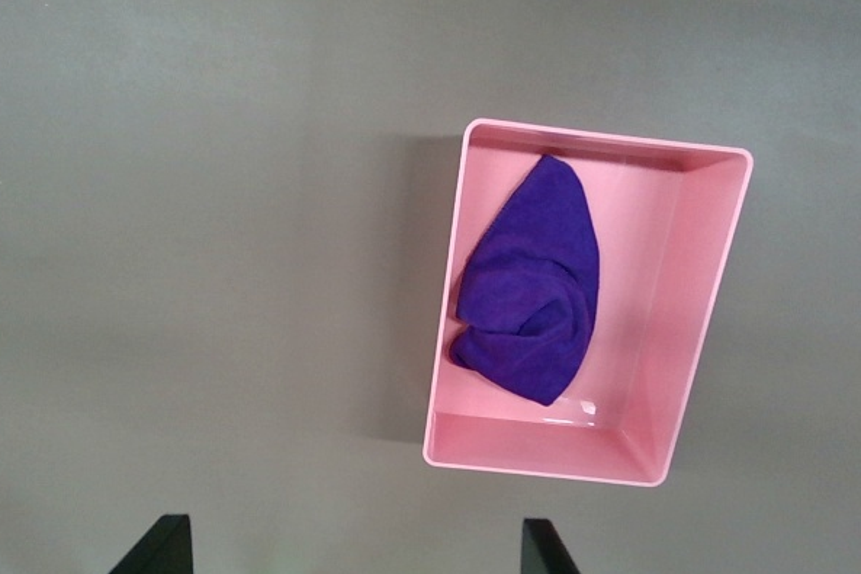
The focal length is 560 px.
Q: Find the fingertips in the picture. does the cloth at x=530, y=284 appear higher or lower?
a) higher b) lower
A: a) higher
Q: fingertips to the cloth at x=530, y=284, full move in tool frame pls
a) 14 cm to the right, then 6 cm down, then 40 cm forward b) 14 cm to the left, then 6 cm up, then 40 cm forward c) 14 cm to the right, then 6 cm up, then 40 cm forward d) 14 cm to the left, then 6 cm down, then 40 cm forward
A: c) 14 cm to the right, then 6 cm up, then 40 cm forward
